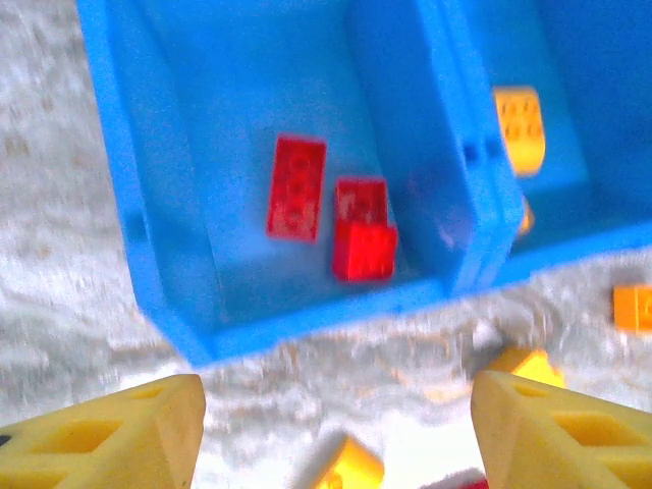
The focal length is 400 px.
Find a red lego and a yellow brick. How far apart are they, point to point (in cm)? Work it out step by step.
Red lego: pixel (297, 177), depth ≈ 25.9 cm
Yellow brick: pixel (517, 104), depth ≈ 27.4 cm
Offset in the image plane ≈ 15.9 cm
Depth offset = 27.4 − 25.9 = 1.5 cm
Straight-line distance = √(offset in the image plane² + depth offset²) = √(15.9² + 1.5²) = 16.0 cm
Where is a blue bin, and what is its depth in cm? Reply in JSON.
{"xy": [200, 80], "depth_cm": 27.3}
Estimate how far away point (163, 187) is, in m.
0.186
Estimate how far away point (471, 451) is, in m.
0.268
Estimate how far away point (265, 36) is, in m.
0.281
